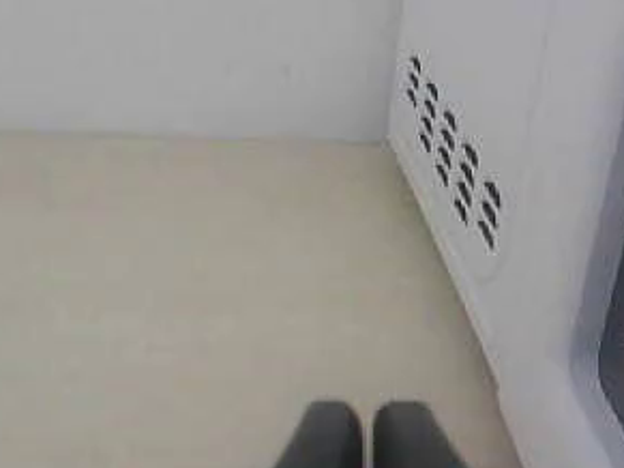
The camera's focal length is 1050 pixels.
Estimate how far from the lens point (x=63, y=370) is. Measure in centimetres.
About 46.8 cm from the camera.
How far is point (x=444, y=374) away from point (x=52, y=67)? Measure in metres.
Approximately 0.326 m.
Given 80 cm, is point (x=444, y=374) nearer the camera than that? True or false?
true
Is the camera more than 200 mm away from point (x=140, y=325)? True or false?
true
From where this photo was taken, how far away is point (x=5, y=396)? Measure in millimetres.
It's 451 mm away.
